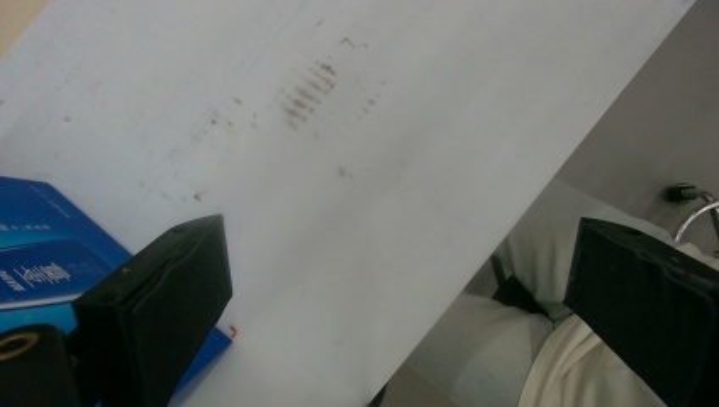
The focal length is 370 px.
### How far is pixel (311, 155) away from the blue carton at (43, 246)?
~22.7 cm

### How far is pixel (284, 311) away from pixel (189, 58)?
~26.8 cm

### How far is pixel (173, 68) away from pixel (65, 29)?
~11.9 cm

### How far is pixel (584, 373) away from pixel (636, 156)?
~85.5 cm

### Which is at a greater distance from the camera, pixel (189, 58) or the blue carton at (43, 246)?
pixel (189, 58)

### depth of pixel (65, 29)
~37.0 cm

